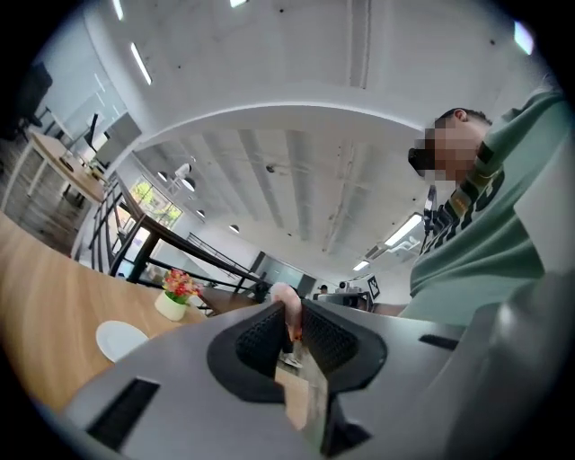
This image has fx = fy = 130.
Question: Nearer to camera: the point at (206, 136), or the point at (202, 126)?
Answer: the point at (202, 126)

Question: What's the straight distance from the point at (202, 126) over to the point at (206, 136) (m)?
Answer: roughly 2.86 m

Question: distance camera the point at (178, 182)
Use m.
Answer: roughly 5.21 m

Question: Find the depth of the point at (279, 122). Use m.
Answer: roughly 0.92 m

